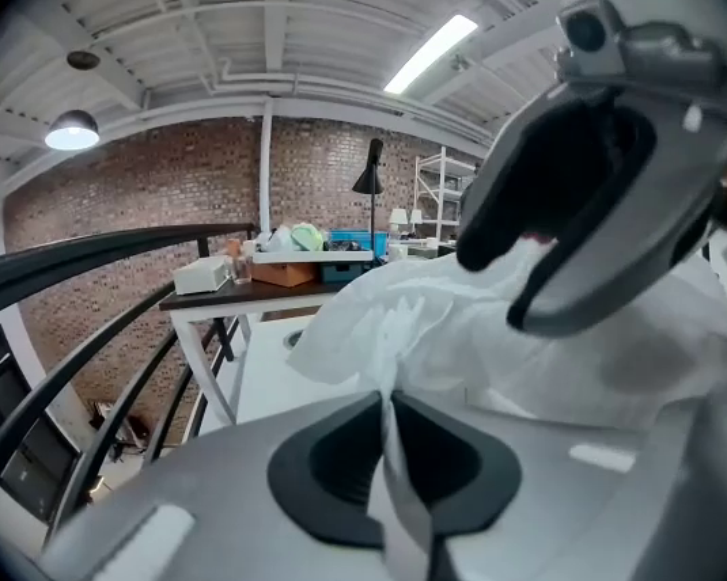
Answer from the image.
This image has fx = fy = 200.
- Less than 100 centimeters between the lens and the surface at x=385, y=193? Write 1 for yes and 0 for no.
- 0
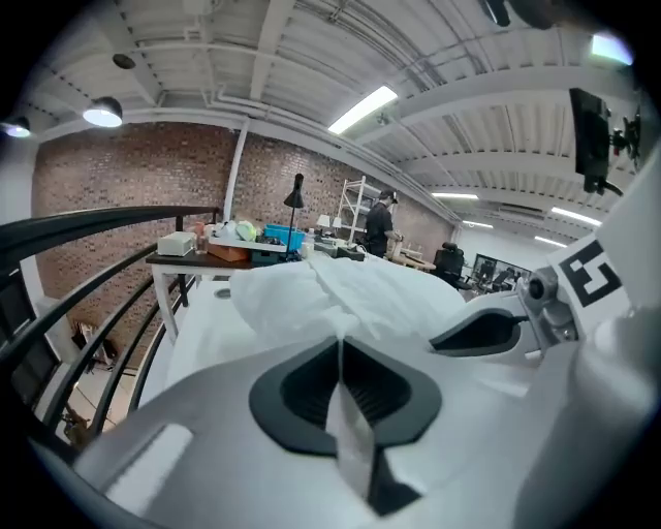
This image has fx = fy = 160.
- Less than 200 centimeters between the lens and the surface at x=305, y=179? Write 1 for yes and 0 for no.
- 0
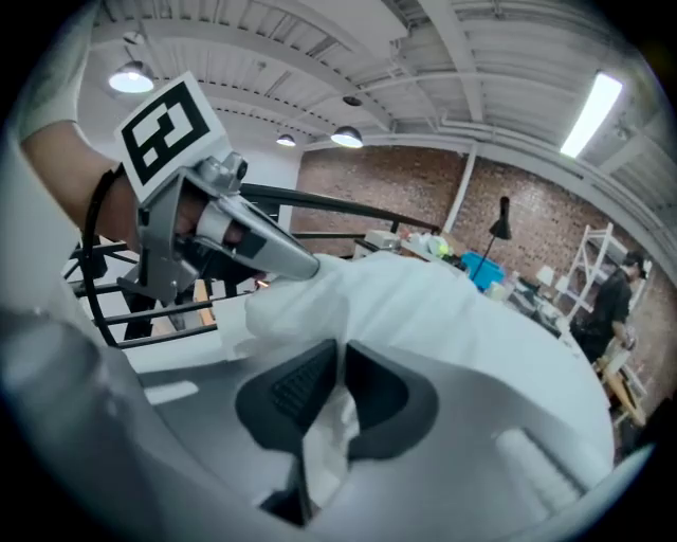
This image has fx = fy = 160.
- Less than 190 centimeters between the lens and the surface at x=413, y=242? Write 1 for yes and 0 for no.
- 1
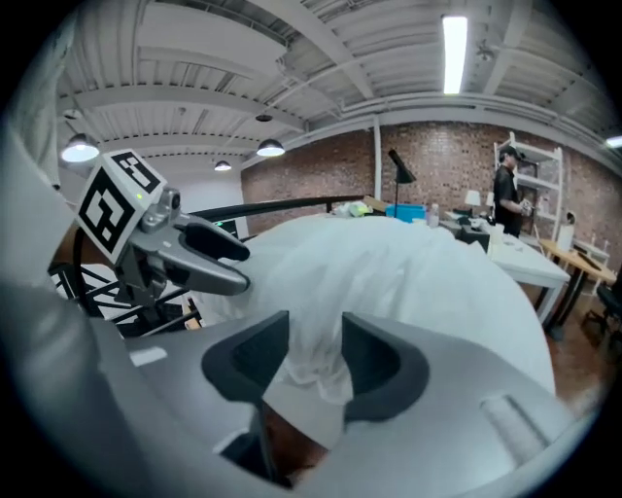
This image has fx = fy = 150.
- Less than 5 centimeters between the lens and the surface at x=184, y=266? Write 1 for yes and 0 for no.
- 0
